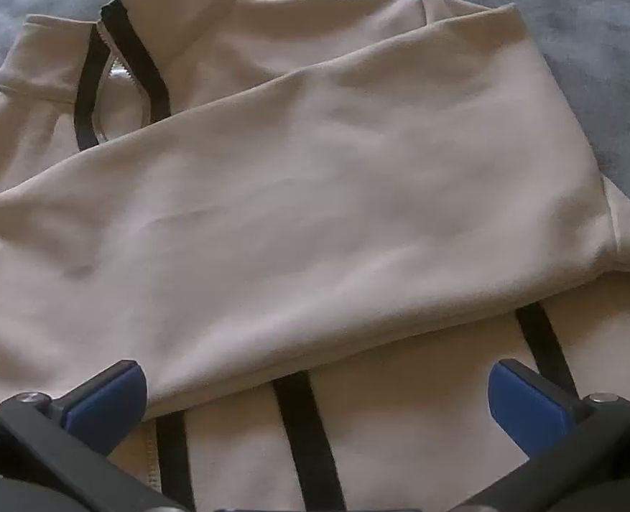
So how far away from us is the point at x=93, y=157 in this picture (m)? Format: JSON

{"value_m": 0.285}

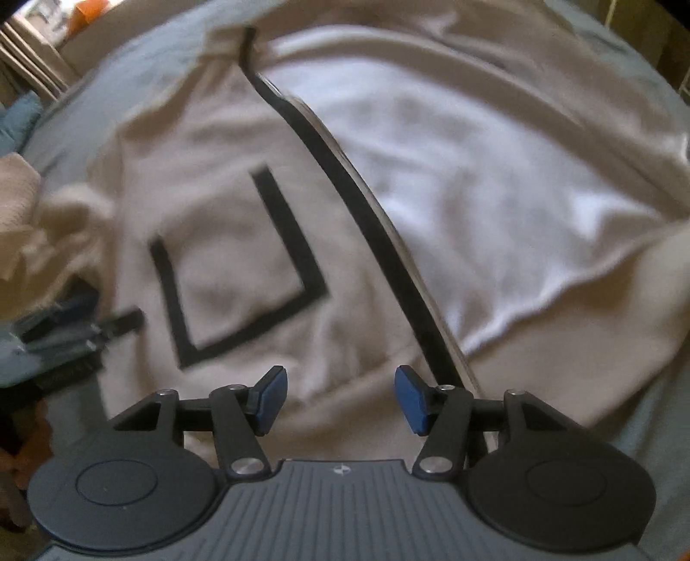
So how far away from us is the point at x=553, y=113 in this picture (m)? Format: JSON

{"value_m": 0.221}

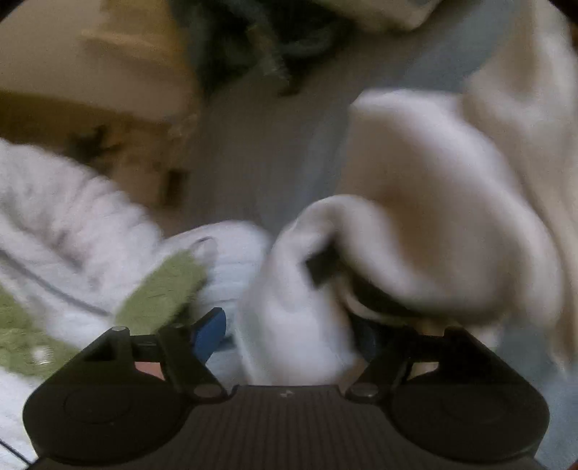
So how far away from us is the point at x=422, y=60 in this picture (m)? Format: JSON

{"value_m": 0.221}

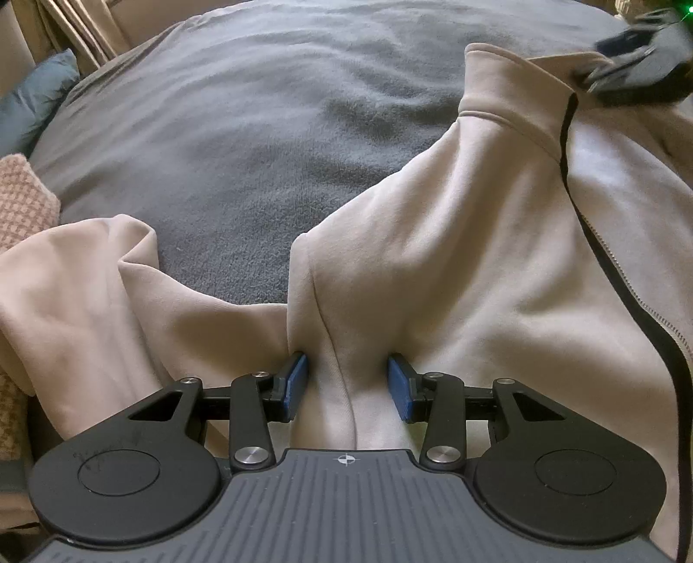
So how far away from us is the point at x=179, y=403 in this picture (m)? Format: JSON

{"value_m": 0.079}

